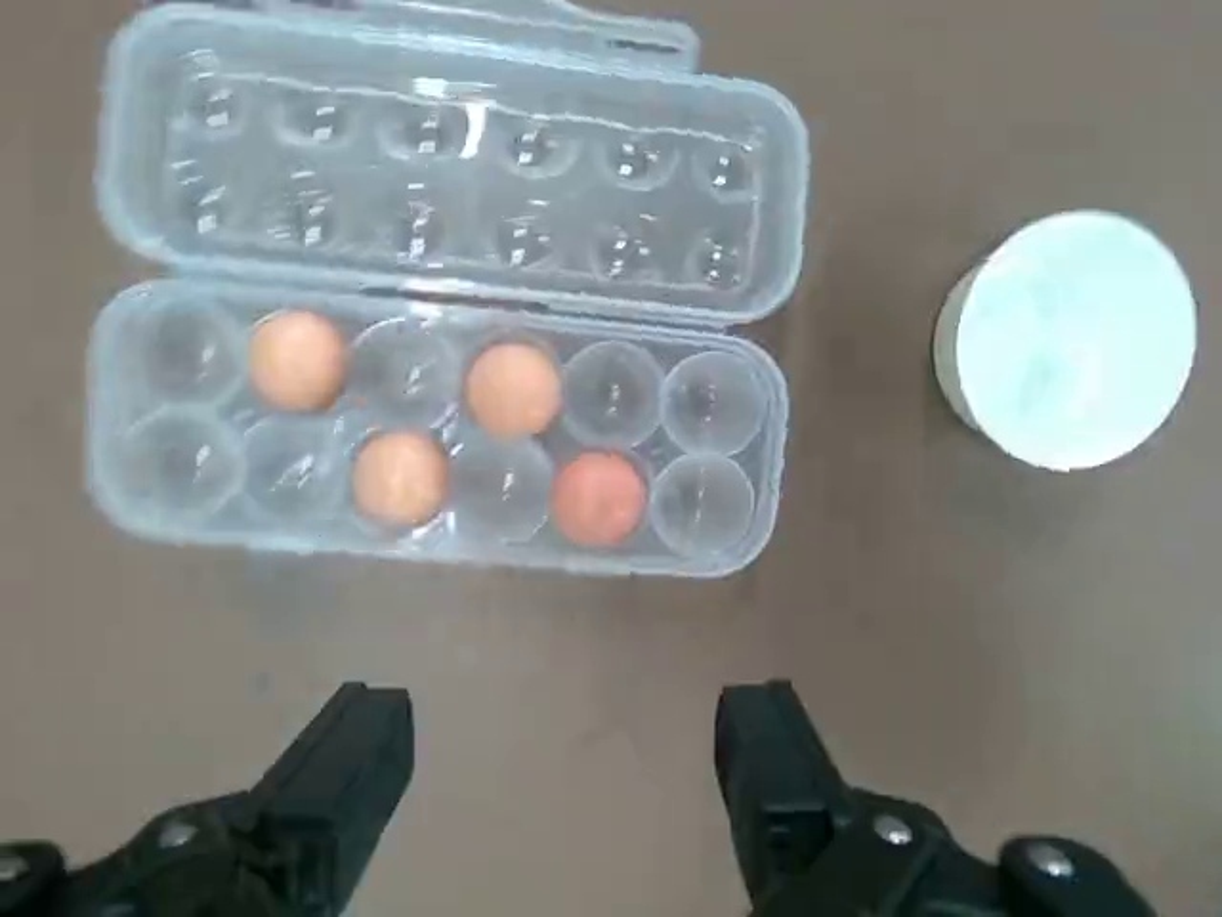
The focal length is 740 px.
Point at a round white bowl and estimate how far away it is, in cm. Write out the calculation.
Position in the image: (1070, 341)
Edge pixels: (980, 432), (1166, 246)
Span in the image = √((1166 - 980)² + (432 - 246)²) = 263 px
True span ≈ 12.1 cm
Distance from the camera = focal length × true span / span in the image = 740 × 12.1 / 263 = 34.0 cm
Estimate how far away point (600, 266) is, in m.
0.340
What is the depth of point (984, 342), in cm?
33.7
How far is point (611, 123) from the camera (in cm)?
34.0
